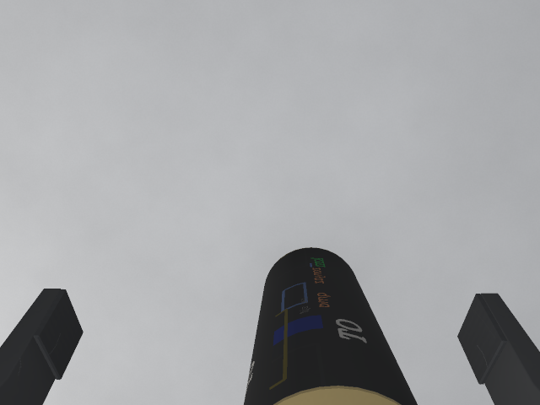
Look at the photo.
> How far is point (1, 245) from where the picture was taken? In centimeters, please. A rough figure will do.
23 cm
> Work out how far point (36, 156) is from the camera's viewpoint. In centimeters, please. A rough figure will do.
22 cm
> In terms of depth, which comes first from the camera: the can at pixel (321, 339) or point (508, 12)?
the can at pixel (321, 339)
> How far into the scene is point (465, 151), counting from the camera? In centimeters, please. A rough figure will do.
21 cm
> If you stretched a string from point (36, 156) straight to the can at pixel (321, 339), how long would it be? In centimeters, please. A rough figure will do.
19 cm
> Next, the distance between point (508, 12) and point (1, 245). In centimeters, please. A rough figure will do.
30 cm
